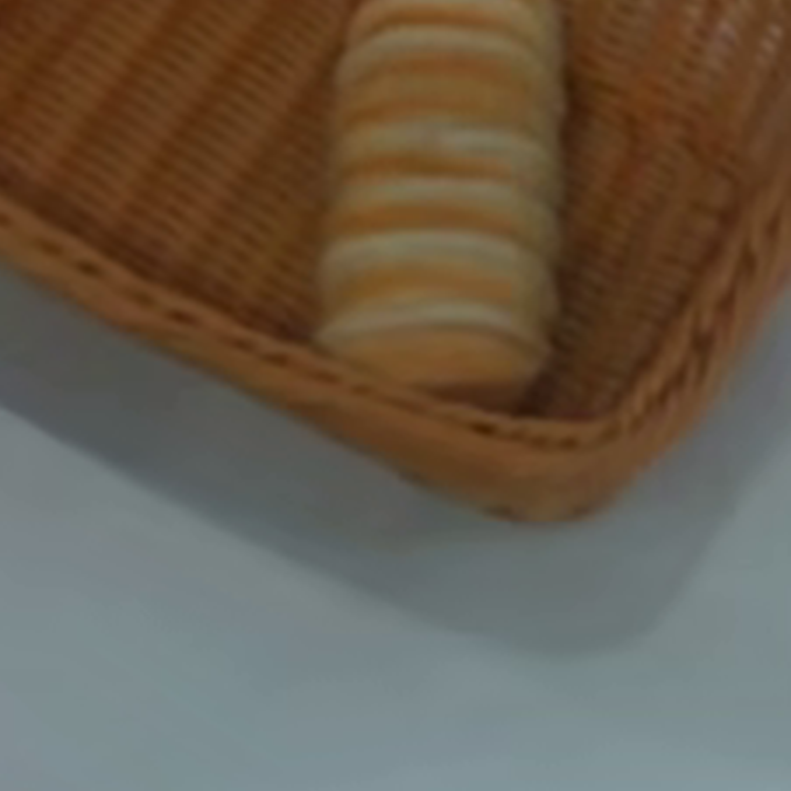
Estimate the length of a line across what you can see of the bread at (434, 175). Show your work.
Actual span ≈ 6.0 cm
Opposite edges: (332, 170), (563, 182)
Span in pixels = √((563 - 332)² + (182 - 170)²) = 231 px
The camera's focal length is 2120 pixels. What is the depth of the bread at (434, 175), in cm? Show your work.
Depth = focal length × actual span / span in pixels = 2120 × 6.0 / 231 = 55.1 cm
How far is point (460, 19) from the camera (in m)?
0.57
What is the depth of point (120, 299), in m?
0.50
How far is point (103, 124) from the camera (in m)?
0.61
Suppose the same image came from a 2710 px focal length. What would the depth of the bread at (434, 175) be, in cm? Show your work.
Depth = focal length × actual span / span in pixels = 2710 × 6.0 / 231 = 70.4 cm
